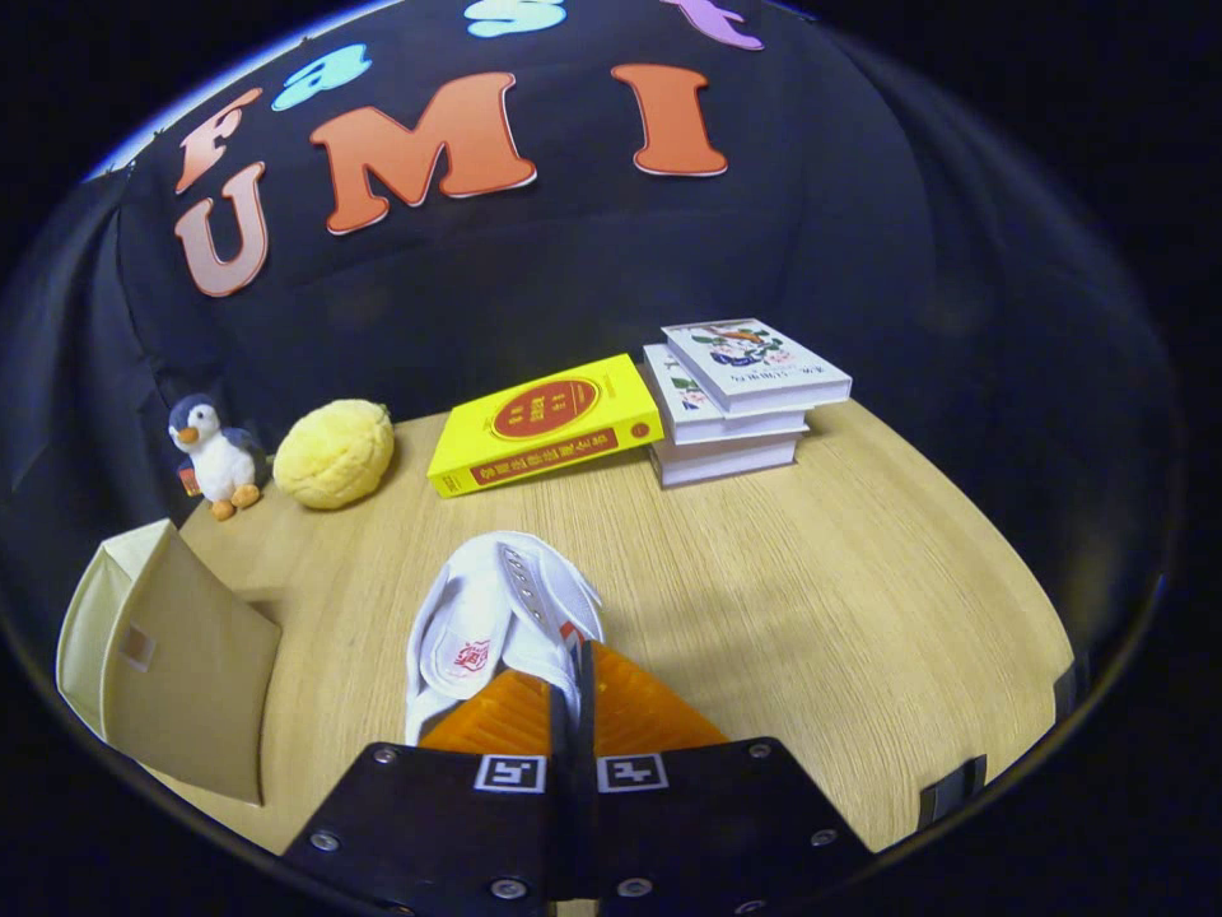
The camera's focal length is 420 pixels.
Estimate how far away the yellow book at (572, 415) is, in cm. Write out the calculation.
True span: about 26.2 cm
Edges: (434, 454), (650, 394)
Span in pixels = sqrt((650 - 434)^2 + (454 - 394)^2) = 224 px
Distance = focal length * true span / span in pixels = 420 * 26.2 / 224 = 49.1 cm
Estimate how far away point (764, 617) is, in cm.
27.9
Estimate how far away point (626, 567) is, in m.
0.345
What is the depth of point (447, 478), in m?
0.450
